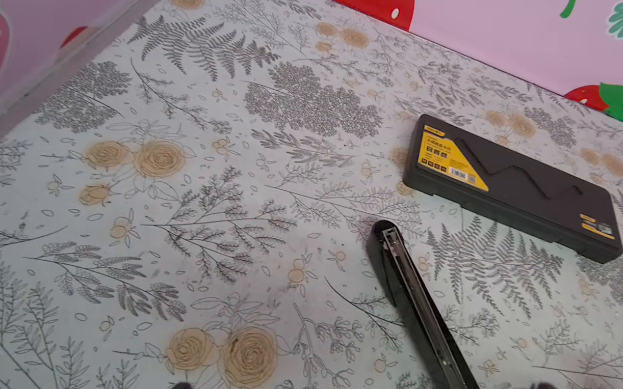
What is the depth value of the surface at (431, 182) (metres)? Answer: 0.338
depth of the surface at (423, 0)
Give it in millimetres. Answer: 515
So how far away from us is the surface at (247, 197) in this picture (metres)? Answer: 0.323
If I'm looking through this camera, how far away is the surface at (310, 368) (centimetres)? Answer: 25.1
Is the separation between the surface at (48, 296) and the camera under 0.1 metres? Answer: no
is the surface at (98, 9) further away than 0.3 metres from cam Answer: yes
